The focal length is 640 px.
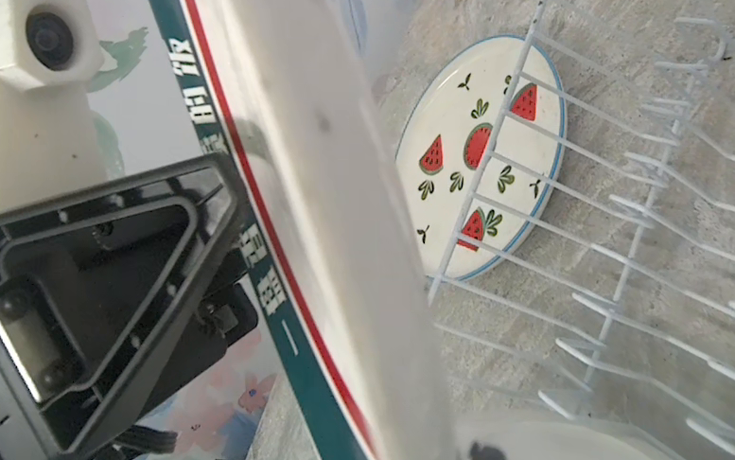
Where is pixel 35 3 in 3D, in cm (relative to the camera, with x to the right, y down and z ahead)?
(-11.3, -7.5, 22.9)

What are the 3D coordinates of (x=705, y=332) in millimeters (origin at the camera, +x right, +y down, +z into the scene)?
(196, 55, 358)

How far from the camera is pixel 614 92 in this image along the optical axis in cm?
45.7

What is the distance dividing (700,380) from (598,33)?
26.1cm

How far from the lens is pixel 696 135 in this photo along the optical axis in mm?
390

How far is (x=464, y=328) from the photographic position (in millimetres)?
483

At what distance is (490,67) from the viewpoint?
547 mm

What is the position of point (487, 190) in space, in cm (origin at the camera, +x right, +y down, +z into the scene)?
(9.8, -3.1, 51.3)

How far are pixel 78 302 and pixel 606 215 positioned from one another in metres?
0.339

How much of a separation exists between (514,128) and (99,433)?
384 millimetres

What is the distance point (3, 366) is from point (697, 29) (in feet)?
1.392

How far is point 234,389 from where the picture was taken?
2.631ft

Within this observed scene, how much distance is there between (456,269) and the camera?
0.518m

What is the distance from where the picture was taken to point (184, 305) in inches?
8.41

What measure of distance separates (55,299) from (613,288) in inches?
13.06

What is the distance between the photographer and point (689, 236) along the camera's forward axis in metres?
0.371

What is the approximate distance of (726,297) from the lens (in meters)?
0.352

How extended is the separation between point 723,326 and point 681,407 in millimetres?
49
